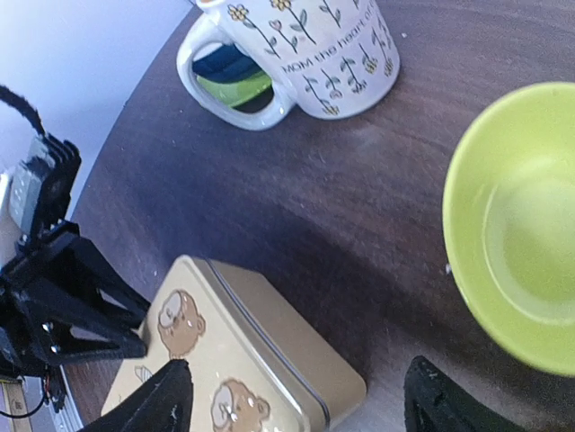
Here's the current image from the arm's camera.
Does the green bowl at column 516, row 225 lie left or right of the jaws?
Right, I think.

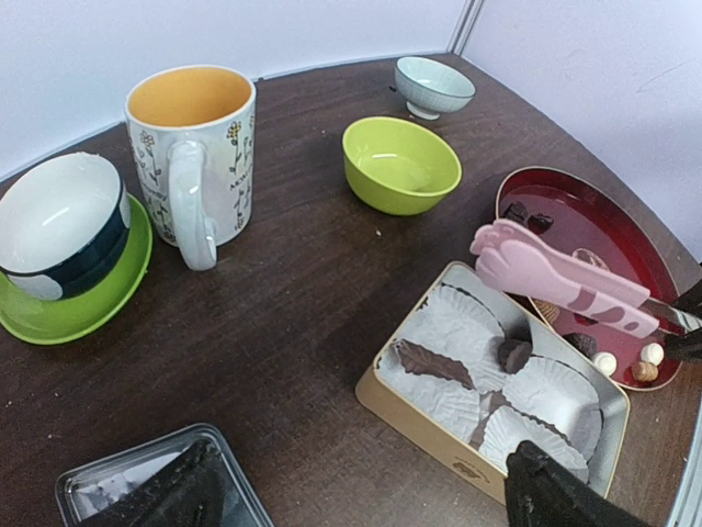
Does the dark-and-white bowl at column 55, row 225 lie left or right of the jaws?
Left, I think.

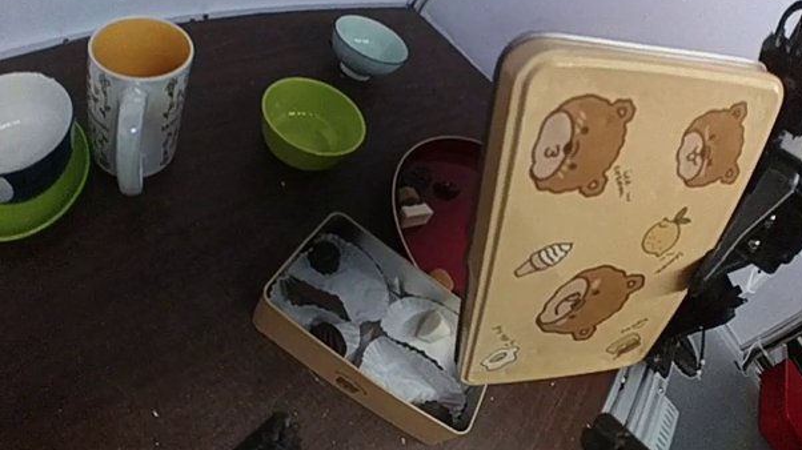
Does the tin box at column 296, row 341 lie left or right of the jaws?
Left, I think.

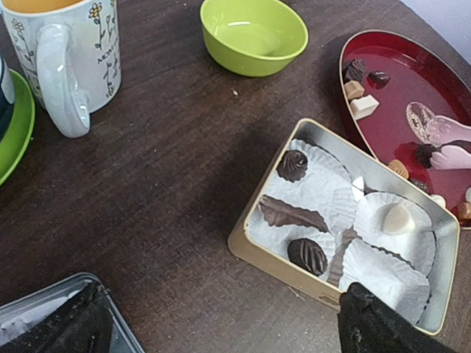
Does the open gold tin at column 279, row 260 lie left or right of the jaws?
Right, I think.

